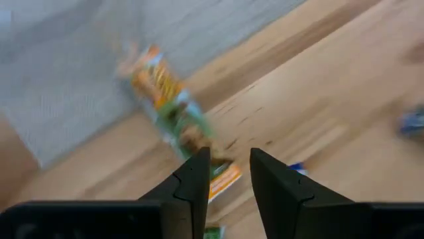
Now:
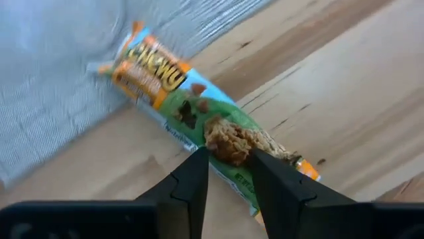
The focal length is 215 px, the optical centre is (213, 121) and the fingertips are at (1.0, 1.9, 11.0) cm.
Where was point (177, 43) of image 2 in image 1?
[177, 68]
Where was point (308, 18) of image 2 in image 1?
[261, 54]
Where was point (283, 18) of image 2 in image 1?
[246, 53]
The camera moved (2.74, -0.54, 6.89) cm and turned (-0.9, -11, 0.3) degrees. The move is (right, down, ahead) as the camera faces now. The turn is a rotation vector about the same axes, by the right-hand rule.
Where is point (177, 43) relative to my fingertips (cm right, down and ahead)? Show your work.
Match in image 1: (177, 68)
Lens distortion: small
Corrected for the turn = (177, 68) rotated by (0.9, 11, -0.3) degrees = (218, 65)
Disparity in x = 218 - 177 = 41 px
Pixels from centre = 218 - 213 = 5 px
Depth = (focal length * move right - pixels from centre * move ahead) / disparity = (215 * 2.74 - 5 * 6.89) / 41 = (589.1 - 34.45) / 41 = 554.65 / 41 = 13.5 cm
Right of the camera = (x - centre x) * depth / focal length = (177 - 213) * 13.5 / 215 = -2.3 cm
Down from the camera = (y - centre y) * depth / focal length = (43 - 121) * 13.5 / 215 = -4.9 cm
Offset = (right, down, depth) - fingertips = (-2.3, -4.9, 13.5) - (1.0, 1.9, 11.0) = (-3.3, -6.8, 2.5) cm
Between the fingers? no
